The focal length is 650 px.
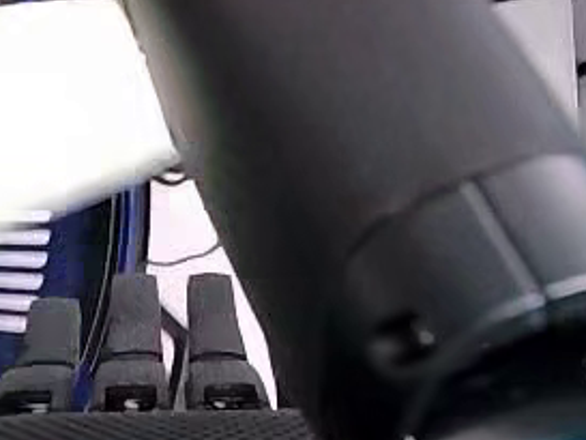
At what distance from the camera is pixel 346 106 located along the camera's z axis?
0.059m

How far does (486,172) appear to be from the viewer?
0.055 m

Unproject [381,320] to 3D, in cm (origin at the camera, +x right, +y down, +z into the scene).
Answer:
(0.7, 0.8, 5.3)

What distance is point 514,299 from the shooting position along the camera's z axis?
0.051 metres

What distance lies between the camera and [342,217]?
56 millimetres

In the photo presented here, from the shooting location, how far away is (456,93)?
0.059 m

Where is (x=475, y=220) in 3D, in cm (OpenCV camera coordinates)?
(1.4, 0.0, 5.4)

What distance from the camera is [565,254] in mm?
53

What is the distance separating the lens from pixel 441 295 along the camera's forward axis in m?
0.052

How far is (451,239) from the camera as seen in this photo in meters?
0.053

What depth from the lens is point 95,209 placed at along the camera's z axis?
0.389 metres
